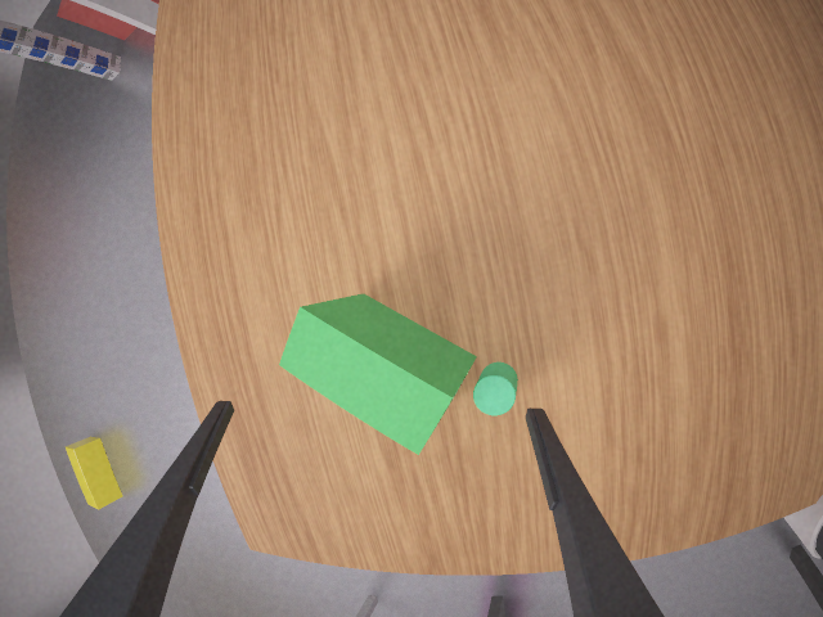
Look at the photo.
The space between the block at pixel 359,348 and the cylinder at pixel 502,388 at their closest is 0.008 metres.
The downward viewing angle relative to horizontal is 71°.
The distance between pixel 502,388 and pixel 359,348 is 0.093 metres.
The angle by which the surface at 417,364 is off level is 90°.
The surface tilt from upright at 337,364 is 90°.
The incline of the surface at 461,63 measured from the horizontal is 0°.
